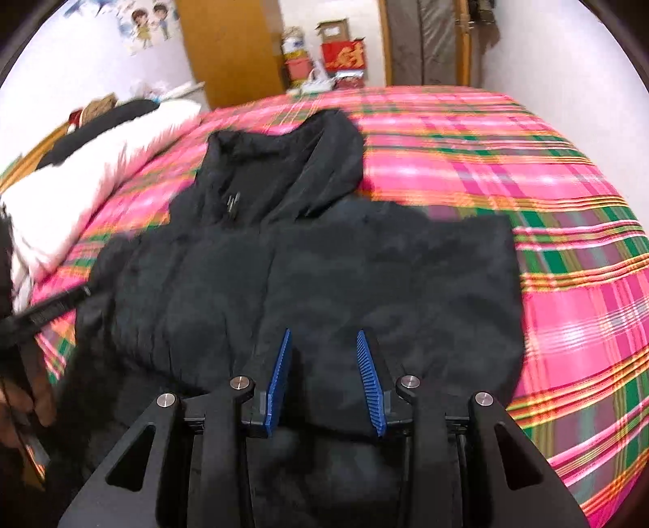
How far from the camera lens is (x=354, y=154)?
25.8 cm

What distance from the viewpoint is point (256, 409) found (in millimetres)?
66

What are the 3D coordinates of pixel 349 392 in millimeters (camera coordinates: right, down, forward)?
(15, 68, 128)

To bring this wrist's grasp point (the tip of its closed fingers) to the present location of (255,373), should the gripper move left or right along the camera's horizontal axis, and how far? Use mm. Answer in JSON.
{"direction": "left", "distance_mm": 25}

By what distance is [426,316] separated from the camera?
13.8 cm

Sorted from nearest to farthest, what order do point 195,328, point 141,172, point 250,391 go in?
point 250,391 < point 195,328 < point 141,172

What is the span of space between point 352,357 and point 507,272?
0.397 ft

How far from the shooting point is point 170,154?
676mm

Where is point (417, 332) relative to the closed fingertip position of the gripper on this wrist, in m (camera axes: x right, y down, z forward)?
(0.054, -0.002, 0.004)

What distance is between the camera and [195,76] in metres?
1.542

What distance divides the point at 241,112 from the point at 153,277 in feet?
3.086

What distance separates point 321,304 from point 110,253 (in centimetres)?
24.5

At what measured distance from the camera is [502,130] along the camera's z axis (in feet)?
1.334

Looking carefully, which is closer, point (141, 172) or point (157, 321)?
point (157, 321)

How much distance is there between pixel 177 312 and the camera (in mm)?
161

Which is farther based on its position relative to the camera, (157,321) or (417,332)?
(157,321)

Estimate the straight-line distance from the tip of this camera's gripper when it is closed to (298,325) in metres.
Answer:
0.026

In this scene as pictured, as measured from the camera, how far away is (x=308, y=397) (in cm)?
12.8

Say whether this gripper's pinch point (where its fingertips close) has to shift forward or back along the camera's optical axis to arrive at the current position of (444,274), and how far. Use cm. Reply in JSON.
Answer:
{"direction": "forward", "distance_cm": 2.2}

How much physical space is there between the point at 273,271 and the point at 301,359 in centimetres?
7.0

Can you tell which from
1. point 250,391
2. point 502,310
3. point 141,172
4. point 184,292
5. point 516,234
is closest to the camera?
point 250,391

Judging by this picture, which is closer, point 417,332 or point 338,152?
point 417,332

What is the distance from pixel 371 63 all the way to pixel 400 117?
2090 millimetres

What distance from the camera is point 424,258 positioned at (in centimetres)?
16.6

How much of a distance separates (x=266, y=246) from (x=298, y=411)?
12.9cm

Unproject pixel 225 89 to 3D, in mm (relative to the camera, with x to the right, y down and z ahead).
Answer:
(-880, -1675, 1696)

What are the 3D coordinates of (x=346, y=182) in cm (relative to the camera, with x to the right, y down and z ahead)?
(2.7, -9.8, 25.6)
